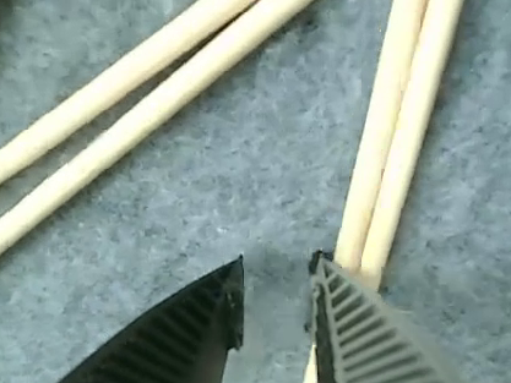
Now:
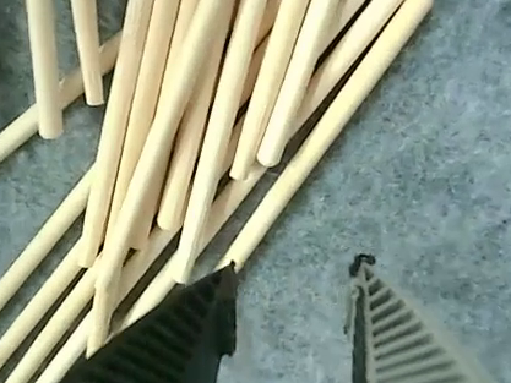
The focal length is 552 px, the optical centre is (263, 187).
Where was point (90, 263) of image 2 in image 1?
out of view
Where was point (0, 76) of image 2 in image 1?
out of view
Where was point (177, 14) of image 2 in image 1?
out of view
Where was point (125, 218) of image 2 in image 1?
out of view
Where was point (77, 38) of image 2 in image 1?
out of view
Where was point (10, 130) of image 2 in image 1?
out of view
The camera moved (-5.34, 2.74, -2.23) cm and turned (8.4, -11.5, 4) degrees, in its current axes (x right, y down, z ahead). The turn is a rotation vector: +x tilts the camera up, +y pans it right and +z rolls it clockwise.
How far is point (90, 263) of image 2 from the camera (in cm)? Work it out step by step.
Same point in image 1: out of view, so can't triangulate
Depth by eye ≈ 16.0 cm
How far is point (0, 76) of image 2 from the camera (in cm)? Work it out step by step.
Same point in image 1: out of view, so can't triangulate
Depth by eye ≈ 14.8 cm
